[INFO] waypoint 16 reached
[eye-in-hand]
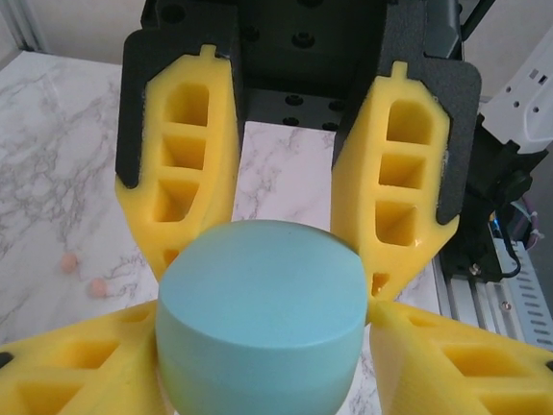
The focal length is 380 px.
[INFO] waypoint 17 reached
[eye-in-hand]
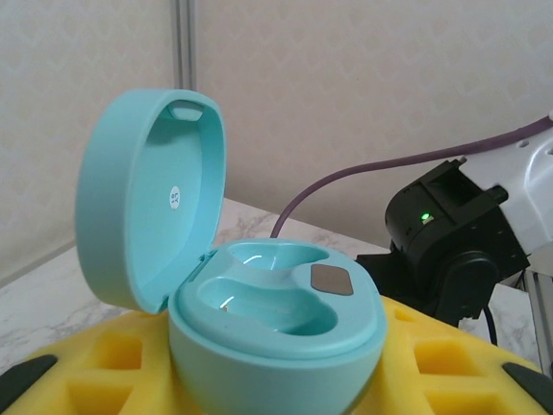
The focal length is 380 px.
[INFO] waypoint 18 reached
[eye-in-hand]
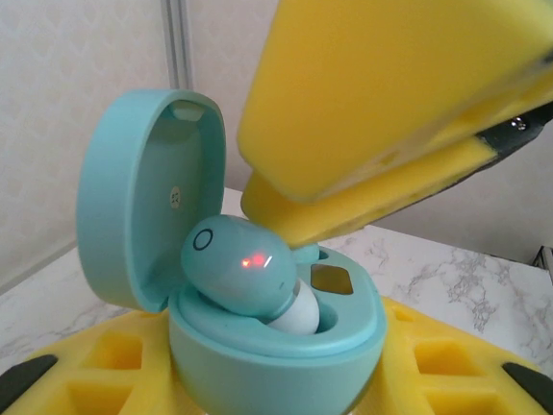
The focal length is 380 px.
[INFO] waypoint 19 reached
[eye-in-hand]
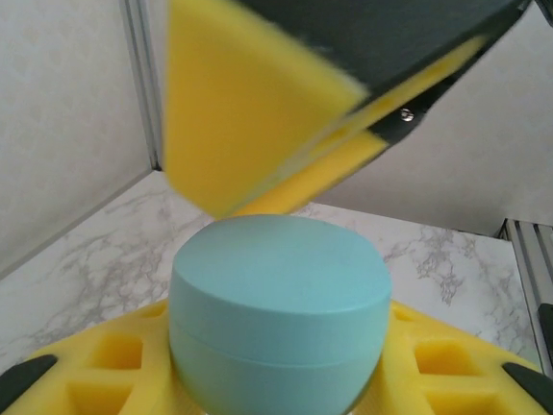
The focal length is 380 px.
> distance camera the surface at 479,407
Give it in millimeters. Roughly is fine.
about 56 mm
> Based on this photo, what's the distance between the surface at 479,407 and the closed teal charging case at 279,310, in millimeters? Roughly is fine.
about 34 mm
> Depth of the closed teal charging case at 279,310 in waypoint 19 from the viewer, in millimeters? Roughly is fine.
about 53 mm
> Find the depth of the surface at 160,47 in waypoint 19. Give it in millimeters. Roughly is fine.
about 741 mm
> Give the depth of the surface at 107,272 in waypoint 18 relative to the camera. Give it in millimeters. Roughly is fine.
about 64 mm
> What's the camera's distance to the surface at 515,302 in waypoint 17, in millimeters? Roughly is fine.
about 590 mm
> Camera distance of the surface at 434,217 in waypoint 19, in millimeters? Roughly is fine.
about 717 mm
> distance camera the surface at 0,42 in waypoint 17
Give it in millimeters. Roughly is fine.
about 474 mm
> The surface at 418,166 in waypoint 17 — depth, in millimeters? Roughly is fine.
about 676 mm
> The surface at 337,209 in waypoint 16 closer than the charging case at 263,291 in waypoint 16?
no
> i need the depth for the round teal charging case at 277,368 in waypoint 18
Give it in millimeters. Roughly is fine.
about 59 mm
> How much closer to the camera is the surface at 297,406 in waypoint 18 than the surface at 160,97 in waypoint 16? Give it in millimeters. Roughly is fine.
26 mm
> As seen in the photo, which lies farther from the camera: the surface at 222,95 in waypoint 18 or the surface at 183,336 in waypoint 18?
the surface at 222,95 in waypoint 18
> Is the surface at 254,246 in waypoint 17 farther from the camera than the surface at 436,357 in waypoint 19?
yes
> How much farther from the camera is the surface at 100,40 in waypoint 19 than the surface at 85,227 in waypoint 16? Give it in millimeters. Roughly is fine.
212 mm
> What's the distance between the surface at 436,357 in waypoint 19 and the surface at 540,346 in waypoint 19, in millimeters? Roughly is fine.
about 494 mm
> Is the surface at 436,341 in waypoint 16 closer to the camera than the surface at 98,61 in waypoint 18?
yes
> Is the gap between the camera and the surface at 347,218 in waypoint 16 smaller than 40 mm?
no
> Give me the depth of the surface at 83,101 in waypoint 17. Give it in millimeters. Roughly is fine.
about 608 mm
